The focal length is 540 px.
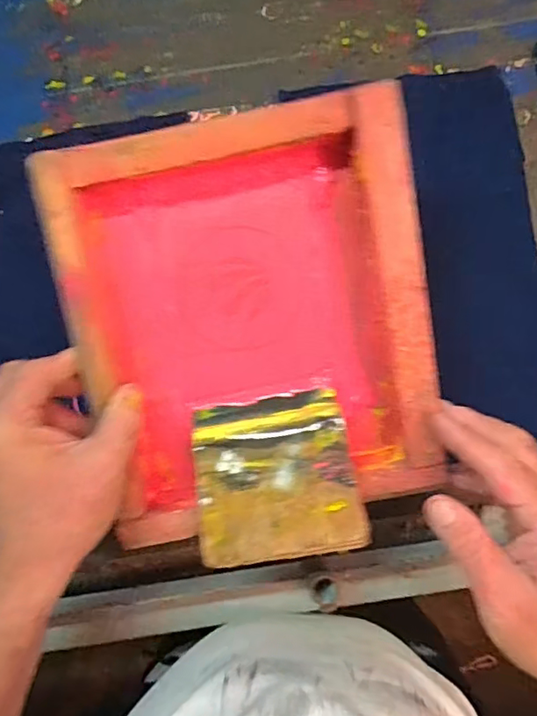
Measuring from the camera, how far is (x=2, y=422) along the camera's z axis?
1.015 ft

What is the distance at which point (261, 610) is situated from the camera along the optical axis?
42.4cm

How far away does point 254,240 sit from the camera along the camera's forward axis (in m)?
0.38

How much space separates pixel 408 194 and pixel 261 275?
0.371 ft

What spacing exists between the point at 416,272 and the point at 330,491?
0.15 metres

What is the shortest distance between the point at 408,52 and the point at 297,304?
29.6cm

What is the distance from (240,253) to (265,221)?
0.091 ft

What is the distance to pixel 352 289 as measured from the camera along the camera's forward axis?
1.247ft

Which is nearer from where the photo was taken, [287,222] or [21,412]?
[21,412]

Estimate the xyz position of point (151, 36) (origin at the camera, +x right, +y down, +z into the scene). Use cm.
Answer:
(-11.2, -30.7, 51.6)

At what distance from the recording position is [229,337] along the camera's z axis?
38.9cm

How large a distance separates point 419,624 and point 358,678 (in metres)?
0.29

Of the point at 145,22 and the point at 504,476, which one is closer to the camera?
the point at 504,476

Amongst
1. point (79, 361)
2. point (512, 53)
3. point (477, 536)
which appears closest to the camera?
point (477, 536)

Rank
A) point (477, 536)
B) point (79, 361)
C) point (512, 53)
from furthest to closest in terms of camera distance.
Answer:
point (512, 53) → point (79, 361) → point (477, 536)

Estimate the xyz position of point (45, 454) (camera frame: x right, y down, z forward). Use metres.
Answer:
(-0.127, 0.055, 0.307)

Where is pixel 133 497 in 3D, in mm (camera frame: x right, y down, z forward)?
(-91, 95, 366)

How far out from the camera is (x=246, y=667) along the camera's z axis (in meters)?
0.35

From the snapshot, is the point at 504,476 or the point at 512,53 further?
the point at 512,53

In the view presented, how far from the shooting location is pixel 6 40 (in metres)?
0.52

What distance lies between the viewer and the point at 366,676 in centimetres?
33.9

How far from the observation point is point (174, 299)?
37.9 cm

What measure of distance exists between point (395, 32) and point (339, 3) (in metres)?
0.06
